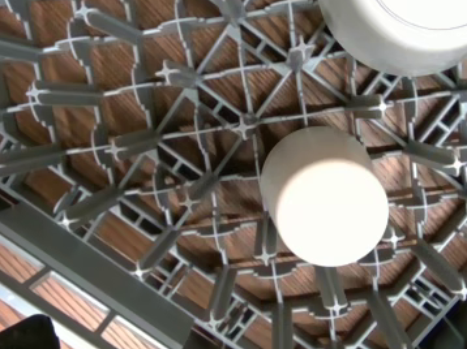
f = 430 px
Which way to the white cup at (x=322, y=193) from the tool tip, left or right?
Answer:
right
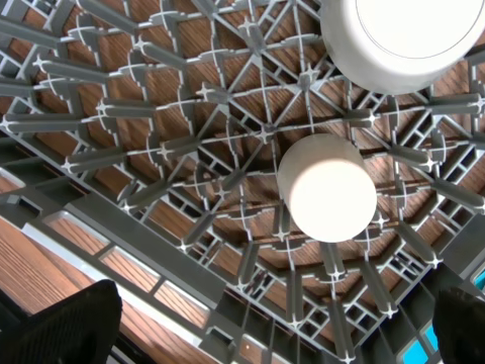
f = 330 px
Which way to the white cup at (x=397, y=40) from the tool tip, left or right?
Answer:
right
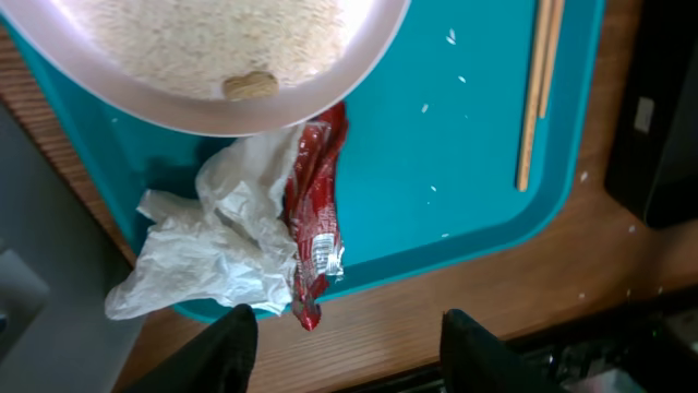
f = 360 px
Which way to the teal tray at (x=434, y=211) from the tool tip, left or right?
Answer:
right
